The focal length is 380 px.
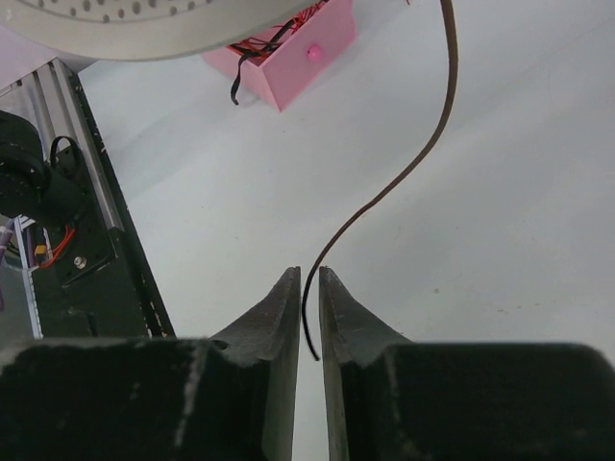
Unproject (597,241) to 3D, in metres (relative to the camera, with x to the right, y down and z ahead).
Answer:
(0.264, 0.015, 0.340)

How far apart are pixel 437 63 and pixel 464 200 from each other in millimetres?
188

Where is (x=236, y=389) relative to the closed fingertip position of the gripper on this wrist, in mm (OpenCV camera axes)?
(-7, 2, -107)

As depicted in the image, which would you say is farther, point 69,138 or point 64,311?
point 69,138

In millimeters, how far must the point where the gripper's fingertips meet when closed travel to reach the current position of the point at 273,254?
257

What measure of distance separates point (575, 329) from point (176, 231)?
0.414 m

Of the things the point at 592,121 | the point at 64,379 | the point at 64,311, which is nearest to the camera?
the point at 64,379

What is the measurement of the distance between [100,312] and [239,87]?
1.083 feet

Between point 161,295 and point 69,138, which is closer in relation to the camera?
point 161,295

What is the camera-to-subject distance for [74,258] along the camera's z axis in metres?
0.444

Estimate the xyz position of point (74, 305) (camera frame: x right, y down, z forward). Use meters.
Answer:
(-0.270, 0.092, 0.424)

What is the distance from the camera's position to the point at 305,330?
1.193 ft

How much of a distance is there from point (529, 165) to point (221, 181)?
0.342 meters

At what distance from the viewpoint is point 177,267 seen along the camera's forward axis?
0.423m

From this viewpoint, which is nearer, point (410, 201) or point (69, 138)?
point (410, 201)

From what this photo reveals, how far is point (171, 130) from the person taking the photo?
1.661 ft

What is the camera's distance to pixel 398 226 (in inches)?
15.20

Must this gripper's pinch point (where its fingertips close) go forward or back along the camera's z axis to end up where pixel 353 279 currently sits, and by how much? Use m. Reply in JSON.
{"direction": "forward", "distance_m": 0.225}

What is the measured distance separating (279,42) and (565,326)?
0.426 m

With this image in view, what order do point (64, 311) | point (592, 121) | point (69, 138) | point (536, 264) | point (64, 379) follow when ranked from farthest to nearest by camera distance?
point (69, 138), point (64, 311), point (592, 121), point (536, 264), point (64, 379)

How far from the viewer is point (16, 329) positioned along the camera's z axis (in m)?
0.431

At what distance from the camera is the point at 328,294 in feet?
0.368

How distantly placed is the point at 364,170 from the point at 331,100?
11.2cm

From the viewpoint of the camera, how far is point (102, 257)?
0.437 m

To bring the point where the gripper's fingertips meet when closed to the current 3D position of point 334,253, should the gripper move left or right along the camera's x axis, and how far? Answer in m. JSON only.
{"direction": "right", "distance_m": 0.026}

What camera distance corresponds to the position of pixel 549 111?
40.1 cm

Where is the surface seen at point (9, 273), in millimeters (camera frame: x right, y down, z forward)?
(-380, 61, 467)
